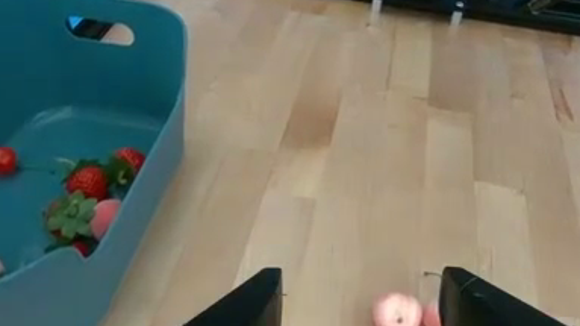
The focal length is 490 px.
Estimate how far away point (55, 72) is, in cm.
44.8
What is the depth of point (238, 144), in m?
0.472
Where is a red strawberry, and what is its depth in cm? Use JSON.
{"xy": [88, 179], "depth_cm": 38.8}
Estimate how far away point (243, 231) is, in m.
0.406
